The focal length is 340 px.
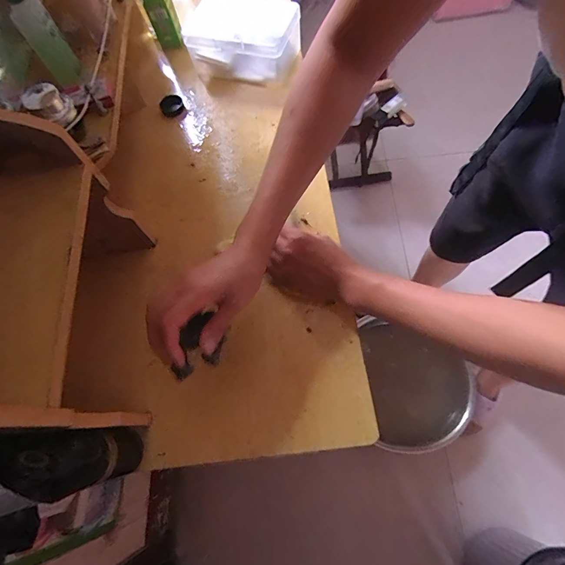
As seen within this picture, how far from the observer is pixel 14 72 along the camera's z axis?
17.16 inches

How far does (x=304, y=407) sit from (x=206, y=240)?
0.262 m

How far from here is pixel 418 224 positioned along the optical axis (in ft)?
4.031

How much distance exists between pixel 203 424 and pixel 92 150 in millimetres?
348

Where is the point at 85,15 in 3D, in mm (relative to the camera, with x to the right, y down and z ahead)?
(-287, -388, 491)

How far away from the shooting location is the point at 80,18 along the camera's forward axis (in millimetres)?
485

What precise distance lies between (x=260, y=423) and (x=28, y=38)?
548 millimetres

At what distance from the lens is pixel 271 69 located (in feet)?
1.875

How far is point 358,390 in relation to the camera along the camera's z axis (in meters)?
0.377

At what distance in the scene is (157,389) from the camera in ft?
1.315

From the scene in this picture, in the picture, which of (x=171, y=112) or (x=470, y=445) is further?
(x=470, y=445)

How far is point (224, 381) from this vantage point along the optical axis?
400 millimetres

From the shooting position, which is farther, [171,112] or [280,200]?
[171,112]

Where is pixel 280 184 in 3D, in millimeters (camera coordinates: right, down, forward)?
(-2, -95, 330)

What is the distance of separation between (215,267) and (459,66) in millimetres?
1357

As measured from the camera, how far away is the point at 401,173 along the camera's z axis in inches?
50.17

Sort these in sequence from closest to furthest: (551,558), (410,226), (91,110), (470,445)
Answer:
1. (91,110)
2. (551,558)
3. (470,445)
4. (410,226)

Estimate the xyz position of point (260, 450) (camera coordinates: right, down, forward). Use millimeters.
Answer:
(-23, 180, 362)

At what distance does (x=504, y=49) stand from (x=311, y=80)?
1.261 metres

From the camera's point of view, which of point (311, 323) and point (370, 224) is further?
point (370, 224)

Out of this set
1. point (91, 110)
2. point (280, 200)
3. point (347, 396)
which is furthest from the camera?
point (91, 110)

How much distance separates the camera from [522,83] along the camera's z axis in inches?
44.89

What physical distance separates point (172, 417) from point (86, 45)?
1.816ft
